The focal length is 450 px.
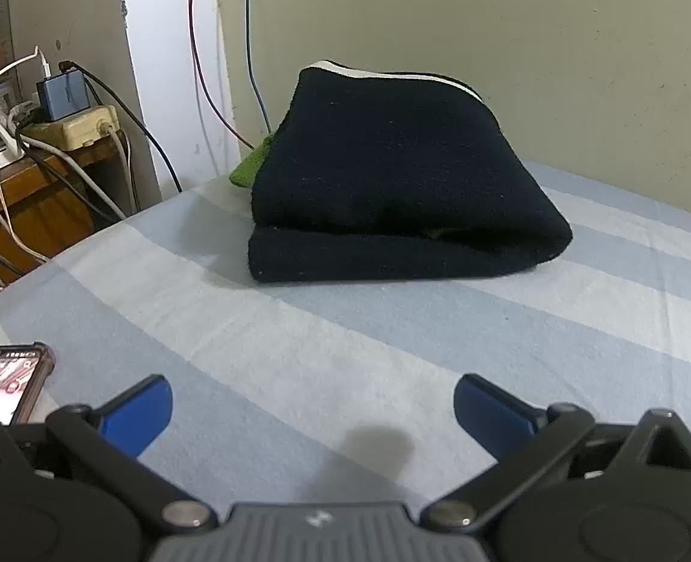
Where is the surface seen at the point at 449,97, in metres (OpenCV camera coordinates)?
(0.080, -0.138, 0.318)

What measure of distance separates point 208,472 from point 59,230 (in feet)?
1.634

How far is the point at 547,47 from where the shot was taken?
1.201ft

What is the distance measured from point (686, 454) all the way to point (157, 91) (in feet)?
2.137

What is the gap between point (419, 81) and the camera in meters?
0.331

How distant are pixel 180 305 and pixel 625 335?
0.845ft

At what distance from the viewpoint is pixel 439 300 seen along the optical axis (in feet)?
0.823

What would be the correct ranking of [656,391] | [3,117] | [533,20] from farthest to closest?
[3,117], [533,20], [656,391]

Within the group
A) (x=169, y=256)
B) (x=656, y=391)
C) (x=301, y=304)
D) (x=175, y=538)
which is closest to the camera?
(x=175, y=538)

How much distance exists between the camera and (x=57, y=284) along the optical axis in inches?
10.97

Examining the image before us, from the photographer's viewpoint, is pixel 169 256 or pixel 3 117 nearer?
pixel 169 256

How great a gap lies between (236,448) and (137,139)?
540 millimetres

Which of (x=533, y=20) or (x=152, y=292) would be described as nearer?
(x=152, y=292)

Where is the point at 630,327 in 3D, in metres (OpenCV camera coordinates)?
(0.164, 0.026, 0.223)

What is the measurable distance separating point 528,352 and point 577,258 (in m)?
0.112

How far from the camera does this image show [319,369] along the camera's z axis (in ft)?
0.688

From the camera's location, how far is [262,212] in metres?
0.283

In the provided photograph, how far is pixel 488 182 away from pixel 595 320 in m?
0.103

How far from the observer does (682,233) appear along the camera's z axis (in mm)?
299

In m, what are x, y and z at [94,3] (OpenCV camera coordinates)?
(-0.340, -0.389, 0.473)

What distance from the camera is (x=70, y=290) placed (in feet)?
0.894

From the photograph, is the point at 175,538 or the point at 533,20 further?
the point at 533,20

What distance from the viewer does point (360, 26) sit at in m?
0.460
